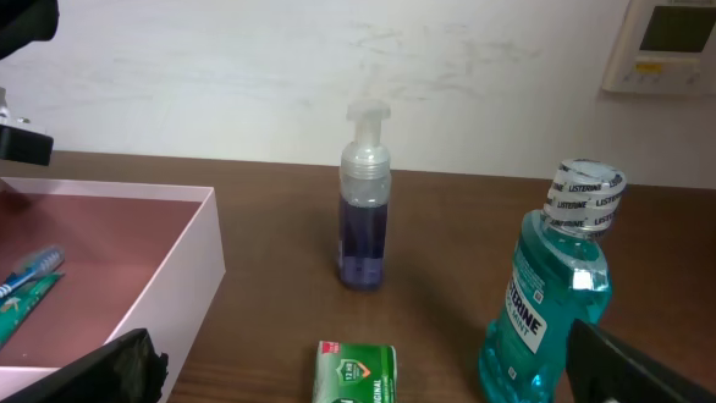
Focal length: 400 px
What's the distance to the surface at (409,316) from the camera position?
34.6 cm

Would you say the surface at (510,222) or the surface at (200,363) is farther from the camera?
The surface at (510,222)

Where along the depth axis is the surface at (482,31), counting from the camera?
54.6 cm

